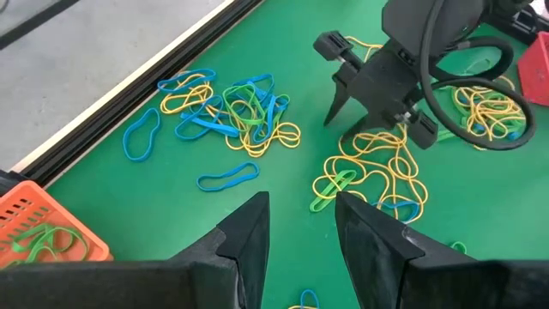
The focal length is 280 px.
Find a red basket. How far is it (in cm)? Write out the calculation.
Position in the image: (534, 59)
Edge pixels: (533, 43), (533, 102)
Size in pixels = 102 - 43 = 59 px
True size ≈ 10.1 cm
Depth = focal length · true size / size in pixels = 280 · 10.1 / 59 = 47.9 cm
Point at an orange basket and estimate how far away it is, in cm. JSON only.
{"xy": [29, 209], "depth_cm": 27.6}
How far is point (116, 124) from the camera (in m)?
0.357
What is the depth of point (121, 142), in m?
0.350
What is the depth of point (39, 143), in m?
1.168
